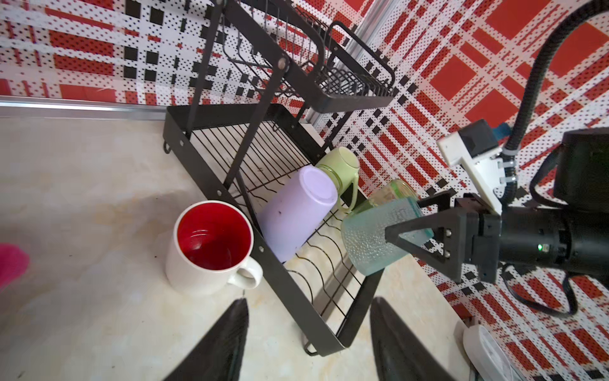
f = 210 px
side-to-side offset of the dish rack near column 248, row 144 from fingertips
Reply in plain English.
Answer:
0.069 metres to the left, approximately.
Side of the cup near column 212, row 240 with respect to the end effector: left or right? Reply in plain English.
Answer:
The cup near column 212, row 240? left.
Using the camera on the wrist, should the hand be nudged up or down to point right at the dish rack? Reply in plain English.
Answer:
It has to go up to point at the dish rack.
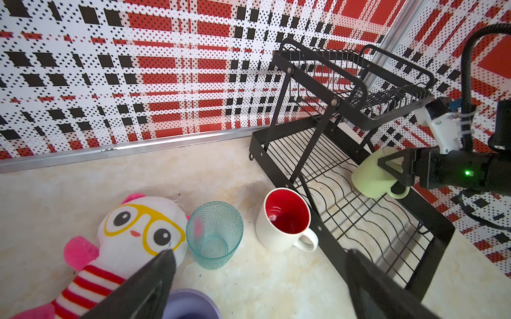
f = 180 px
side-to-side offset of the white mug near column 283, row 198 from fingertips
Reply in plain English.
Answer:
0.048 metres to the right, approximately.
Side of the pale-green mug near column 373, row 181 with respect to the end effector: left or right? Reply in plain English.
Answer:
The pale-green mug near column 373, row 181? right.
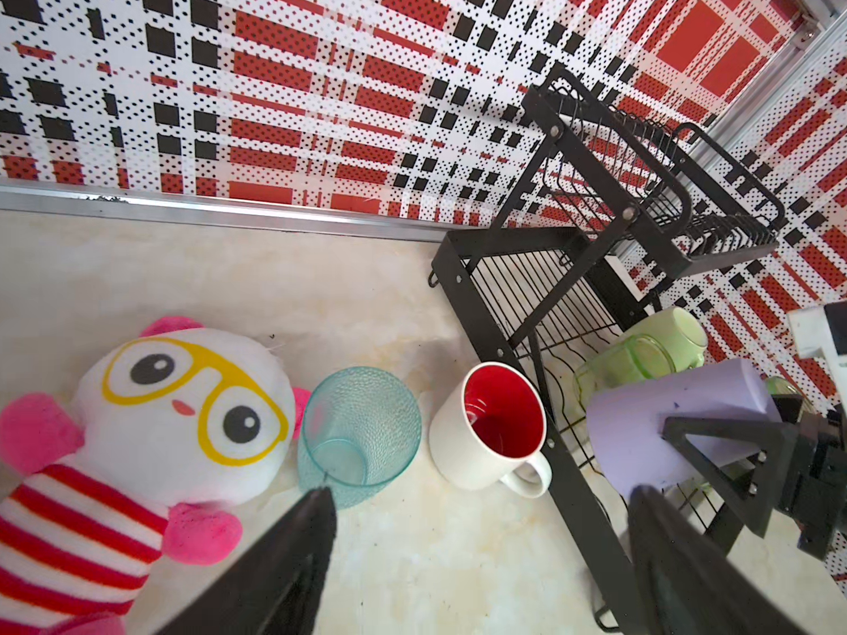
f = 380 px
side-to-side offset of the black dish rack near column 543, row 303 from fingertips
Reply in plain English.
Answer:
0.059 metres to the right, approximately.
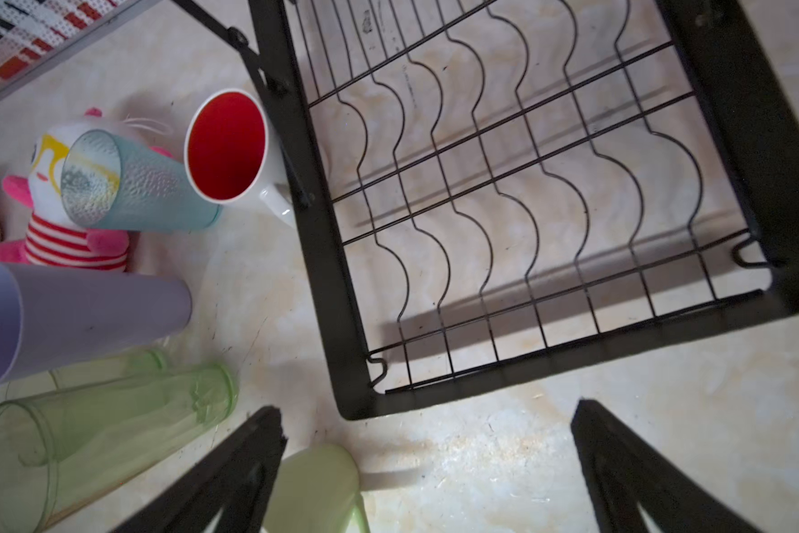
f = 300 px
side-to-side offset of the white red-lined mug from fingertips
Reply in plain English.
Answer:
0.180 metres to the left, approximately.
